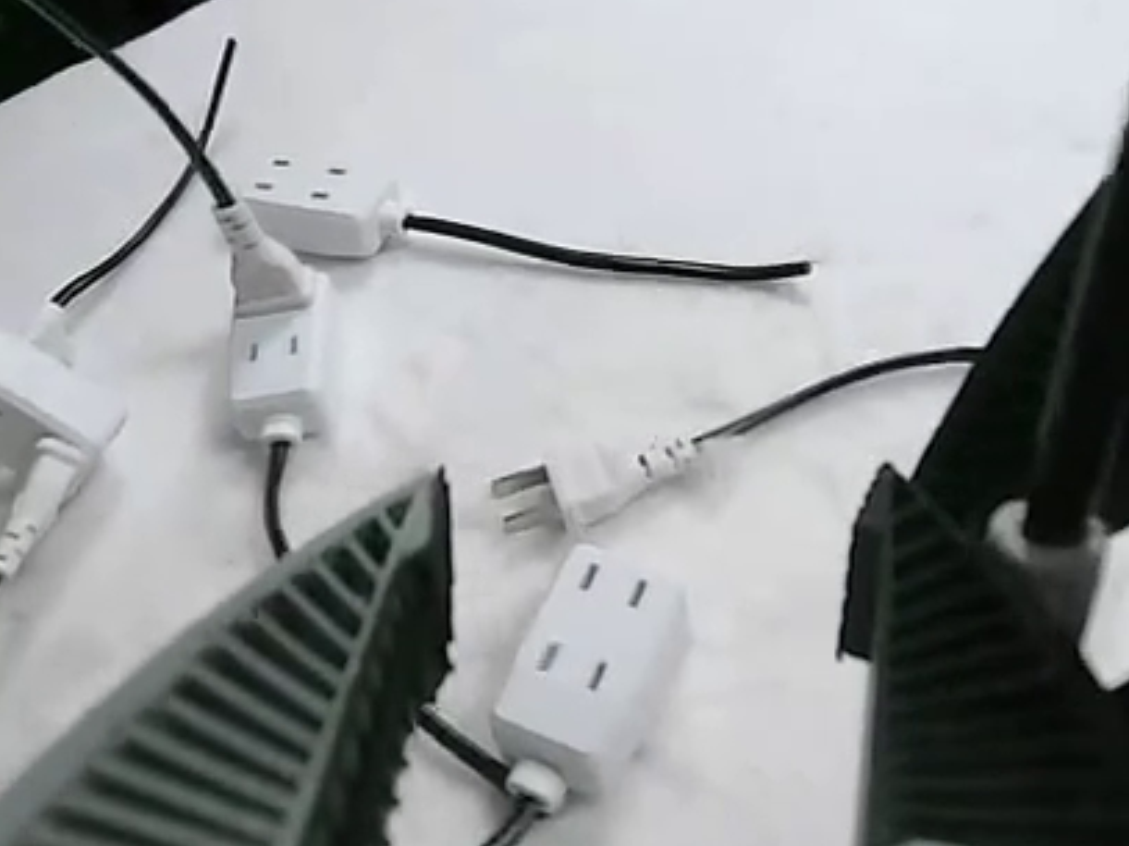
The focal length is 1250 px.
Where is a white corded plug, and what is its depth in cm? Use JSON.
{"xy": [583, 484], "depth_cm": 31.8}
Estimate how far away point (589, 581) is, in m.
0.291
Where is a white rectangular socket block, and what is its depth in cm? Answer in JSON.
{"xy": [600, 653], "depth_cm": 27.9}
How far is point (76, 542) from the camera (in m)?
0.344
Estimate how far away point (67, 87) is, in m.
0.514
